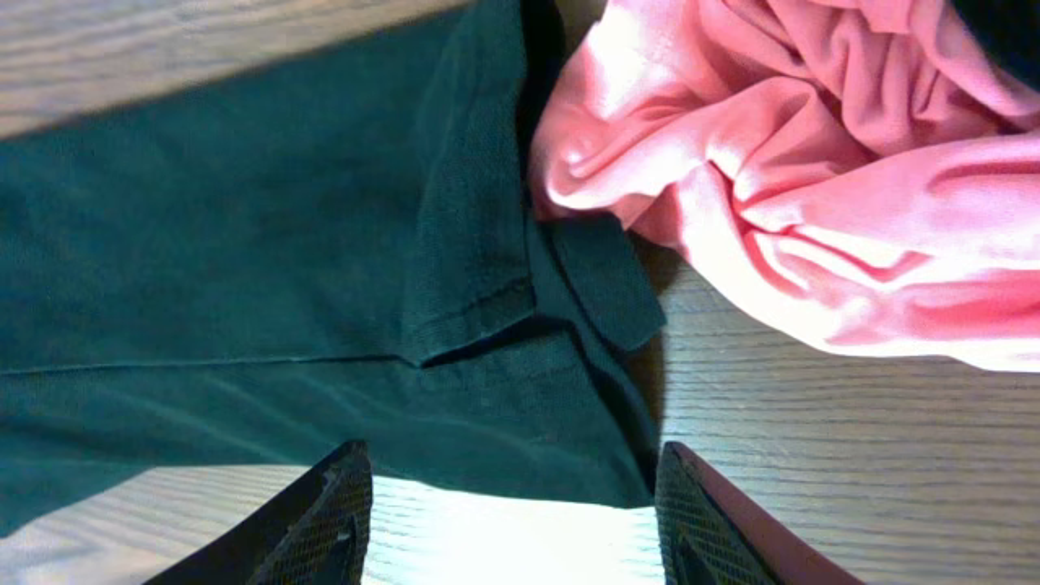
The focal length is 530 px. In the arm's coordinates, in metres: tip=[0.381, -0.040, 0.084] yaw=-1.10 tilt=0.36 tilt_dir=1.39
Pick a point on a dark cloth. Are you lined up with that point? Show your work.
Dark cloth: at (1005, 43)
Going straight down, the gripper lands at: (589, 346)
Gap right in the picture: about 0.085 m
Gap up in the picture: about 0.080 m
Picture right, in the arm's axes = (cos(yaw), sin(yaw)) = (cos(-1.10), sin(-1.10)) = (0.454, -0.891)
Picture up, in the arm's axes = (-sin(yaw), cos(yaw)) = (0.891, 0.454)
Move = gap right * picture right + gap up * picture up = 0.085 * (0.454, -0.891) + 0.080 * (0.891, 0.454) = (0.110, -0.039) m
Target = tip + move = (0.381, -0.040) + (0.110, -0.039) = (0.491, -0.079) m
Length of the move = sqrt(0.110^2 + (-0.039)^2) = 0.117 m
Lined up (within 0.02 m)? 0.117 >= 0.02, so no
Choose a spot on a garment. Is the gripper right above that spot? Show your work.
Garment: at (797, 135)
Going straight down, the gripper lands at: (589, 346)
Gap right in the picture: about 0.052 m
Gap up in the picture: about 0.065 m
Picture right, in the arm's axes = (cos(yaw), sin(yaw)) = (cos(-1.10), sin(-1.10)) = (0.454, -0.891)
Picture up, in the arm's axes = (-sin(yaw), cos(yaw)) = (0.891, 0.454)
Move = gap right * picture right + gap up * picture up = 0.052 * (0.454, -0.891) + 0.065 * (0.891, 0.454) = (0.082, -0.017) m
Target = tip + move = (0.381, -0.040) + (0.082, -0.017) = (0.463, -0.057) m
Length of the move = sqrt(0.082^2 + (-0.017)^2) = 0.084 m
Lined up (within 0.02 m)? 0.084 >= 0.02, so no
